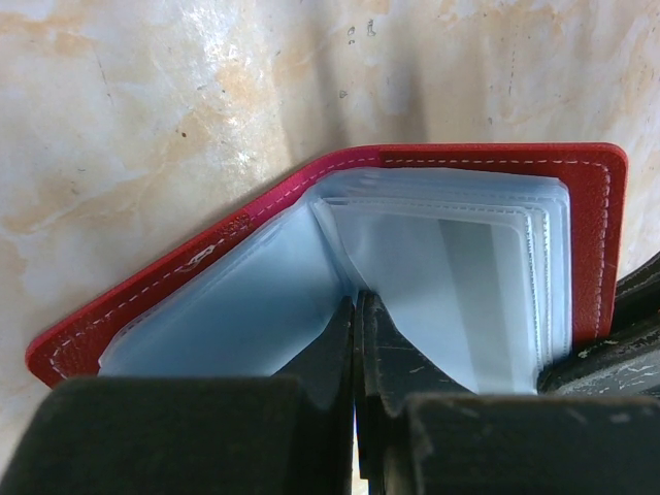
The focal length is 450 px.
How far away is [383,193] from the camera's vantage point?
11.4cm

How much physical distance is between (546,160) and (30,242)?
0.360ft

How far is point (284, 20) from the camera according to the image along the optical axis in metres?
0.107

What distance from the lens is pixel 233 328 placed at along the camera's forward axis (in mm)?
117

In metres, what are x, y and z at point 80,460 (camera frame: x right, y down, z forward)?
(-0.017, 0.014, 0.031)

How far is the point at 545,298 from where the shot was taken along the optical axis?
0.358 ft

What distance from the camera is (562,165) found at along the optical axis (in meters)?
0.093

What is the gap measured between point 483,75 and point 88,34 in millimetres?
122

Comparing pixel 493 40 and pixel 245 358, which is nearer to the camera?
pixel 245 358

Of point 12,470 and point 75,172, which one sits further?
point 75,172

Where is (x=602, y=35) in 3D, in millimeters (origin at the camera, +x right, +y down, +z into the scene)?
(122, -95, 189)

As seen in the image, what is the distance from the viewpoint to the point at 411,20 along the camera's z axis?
0.419ft

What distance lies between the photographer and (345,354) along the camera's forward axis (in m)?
0.095

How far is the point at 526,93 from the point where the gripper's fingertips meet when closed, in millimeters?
107

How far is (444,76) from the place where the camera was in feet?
0.470

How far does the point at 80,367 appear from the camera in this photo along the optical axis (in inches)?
4.15

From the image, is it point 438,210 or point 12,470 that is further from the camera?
point 438,210

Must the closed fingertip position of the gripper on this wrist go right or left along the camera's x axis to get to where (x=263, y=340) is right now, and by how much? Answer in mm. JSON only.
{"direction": "left", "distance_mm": 29}

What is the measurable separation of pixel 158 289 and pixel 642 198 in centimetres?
31.7

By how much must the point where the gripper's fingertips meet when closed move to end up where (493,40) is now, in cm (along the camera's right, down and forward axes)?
(4.6, -9.1, 0.1)

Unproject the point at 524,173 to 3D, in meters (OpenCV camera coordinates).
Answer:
(0.045, -0.017, 0.099)

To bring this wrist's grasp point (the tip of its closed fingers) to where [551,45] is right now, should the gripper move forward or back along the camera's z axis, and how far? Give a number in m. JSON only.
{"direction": "forward", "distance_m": 0.021}

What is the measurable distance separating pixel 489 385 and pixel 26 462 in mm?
125

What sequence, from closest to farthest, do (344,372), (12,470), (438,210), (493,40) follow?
(12,470), (344,372), (438,210), (493,40)

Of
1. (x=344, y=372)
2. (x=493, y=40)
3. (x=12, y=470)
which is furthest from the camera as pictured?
(x=493, y=40)

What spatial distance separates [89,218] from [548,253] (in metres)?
0.103
